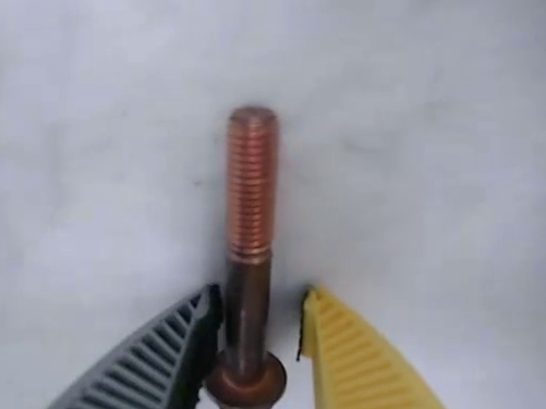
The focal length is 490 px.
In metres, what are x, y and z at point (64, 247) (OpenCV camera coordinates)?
(-0.047, 0.010, 0.110)

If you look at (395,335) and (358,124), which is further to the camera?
(395,335)

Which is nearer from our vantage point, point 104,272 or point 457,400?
point 104,272

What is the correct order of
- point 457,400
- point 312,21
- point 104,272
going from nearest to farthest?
point 312,21
point 104,272
point 457,400

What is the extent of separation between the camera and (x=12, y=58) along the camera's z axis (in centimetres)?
8.8

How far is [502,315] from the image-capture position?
130mm

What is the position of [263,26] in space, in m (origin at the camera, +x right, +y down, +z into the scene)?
(-0.002, -0.031, 0.088)

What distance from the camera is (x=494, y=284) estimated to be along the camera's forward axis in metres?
0.124

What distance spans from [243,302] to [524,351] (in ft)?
0.260

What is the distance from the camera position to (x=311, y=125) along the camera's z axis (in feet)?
0.323

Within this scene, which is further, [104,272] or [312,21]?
[104,272]

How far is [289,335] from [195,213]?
44mm

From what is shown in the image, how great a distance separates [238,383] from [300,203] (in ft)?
0.150

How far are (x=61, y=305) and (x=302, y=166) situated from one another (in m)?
0.068

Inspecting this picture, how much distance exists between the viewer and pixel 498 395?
0.460ft

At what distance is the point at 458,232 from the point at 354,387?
0.045 meters

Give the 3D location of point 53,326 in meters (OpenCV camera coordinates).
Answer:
(-0.055, 0.031, 0.120)

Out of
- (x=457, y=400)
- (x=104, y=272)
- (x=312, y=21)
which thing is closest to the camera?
(x=312, y=21)

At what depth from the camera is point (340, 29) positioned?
3.53 inches

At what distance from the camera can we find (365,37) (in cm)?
9.1

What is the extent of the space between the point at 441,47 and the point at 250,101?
3.6 cm

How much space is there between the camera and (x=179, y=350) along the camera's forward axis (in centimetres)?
9.9

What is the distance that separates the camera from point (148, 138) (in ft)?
0.318
